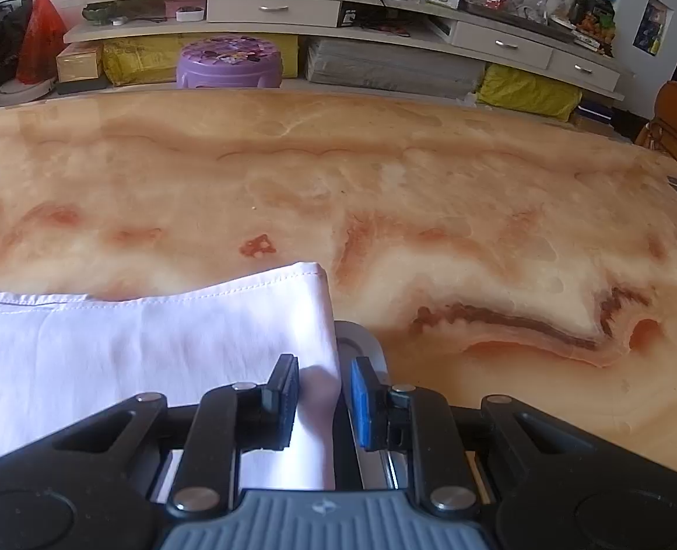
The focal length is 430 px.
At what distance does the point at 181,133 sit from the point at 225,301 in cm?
18.4

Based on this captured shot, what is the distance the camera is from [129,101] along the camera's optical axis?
33.5cm

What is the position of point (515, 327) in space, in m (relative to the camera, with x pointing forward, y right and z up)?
(0.222, 0.096, -0.029)

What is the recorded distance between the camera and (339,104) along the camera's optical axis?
1.220 feet

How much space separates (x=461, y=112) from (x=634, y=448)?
345 mm

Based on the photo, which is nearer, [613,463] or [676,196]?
[613,463]

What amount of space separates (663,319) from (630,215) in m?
0.131

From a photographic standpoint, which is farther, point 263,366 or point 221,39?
point 221,39

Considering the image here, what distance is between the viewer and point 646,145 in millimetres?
1086

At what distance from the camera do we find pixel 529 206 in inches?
12.11

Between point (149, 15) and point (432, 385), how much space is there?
1.656m

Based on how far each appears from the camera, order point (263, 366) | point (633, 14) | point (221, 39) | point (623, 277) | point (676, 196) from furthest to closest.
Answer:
point (633, 14) → point (221, 39) → point (676, 196) → point (623, 277) → point (263, 366)

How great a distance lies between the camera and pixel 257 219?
0.816 ft

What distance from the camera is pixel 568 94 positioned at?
5.492 ft

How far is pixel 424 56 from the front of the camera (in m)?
1.495

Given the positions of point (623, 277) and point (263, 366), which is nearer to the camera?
point (263, 366)

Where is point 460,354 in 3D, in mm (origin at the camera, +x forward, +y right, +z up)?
(205, 60, -39)

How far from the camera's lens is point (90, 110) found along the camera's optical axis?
317 mm

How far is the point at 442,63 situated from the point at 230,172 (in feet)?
5.039

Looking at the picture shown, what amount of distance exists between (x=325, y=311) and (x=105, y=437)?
0.104 m

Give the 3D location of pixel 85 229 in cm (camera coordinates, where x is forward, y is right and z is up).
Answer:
(22.2, -14.7, 2.6)

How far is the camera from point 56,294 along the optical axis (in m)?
0.187

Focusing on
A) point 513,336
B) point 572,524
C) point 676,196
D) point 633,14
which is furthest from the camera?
point 633,14
